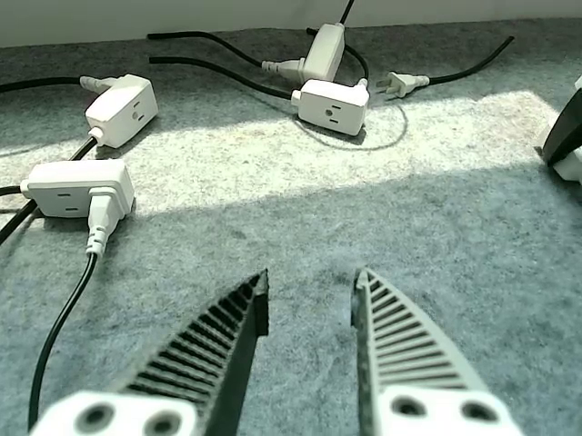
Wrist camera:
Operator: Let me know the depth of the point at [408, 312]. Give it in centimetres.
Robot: Roughly 10.7 centimetres from the viewpoint.
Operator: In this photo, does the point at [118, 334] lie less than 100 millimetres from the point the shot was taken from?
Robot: no
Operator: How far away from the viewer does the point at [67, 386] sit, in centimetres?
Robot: It's 18.0 centimetres away.
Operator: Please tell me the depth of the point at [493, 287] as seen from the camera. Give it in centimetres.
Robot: I'd estimate 23.7 centimetres.
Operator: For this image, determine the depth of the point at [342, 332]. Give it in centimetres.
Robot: It's 21.0 centimetres away.
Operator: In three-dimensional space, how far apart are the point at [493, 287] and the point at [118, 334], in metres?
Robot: The distance is about 0.203 metres.
